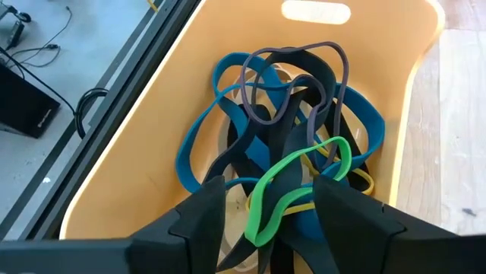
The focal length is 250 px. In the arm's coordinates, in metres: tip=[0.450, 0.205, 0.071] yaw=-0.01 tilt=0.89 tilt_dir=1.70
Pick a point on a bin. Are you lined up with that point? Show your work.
Bin: pixel (130, 190)
Spot straight below the gripper: (270, 194)
Offset right in the image: about -0.079 m
Offset up in the image: about 0.006 m
Image right, in the arm's axes = (cos(yaw), sin(yaw)) = (cos(-0.01), sin(-0.01)) = (1.000, -0.010)
Image up, in the arm's axes = (-sin(yaw), cos(yaw)) = (0.010, 1.000)
Move = offset right * image right + offset up * image up = -0.079 * (1.000, -0.010) + 0.006 * (0.010, 1.000) = (-0.079, 0.007) m
Target = tip + move = (0.450, 0.205) + (-0.079, 0.007) = (0.371, 0.212) m
Length of the move = sqrt((-0.079)^2 + 0.007^2) = 0.079 m
Lined up (within 0.02 m)? 0.079 >= 0.02, so no
